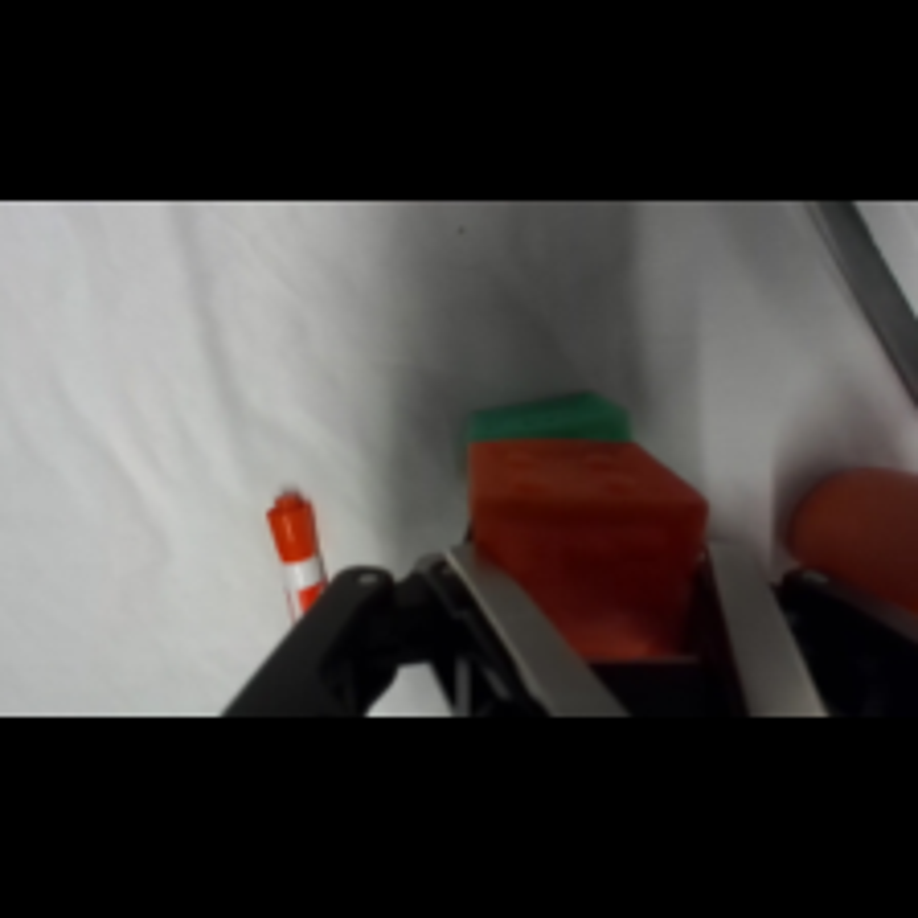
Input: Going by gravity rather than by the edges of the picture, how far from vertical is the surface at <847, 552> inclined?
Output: 7°
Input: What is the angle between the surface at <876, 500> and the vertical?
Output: 6°
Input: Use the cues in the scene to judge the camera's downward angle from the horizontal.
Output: 77°
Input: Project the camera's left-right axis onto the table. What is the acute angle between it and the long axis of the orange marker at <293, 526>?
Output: 81°
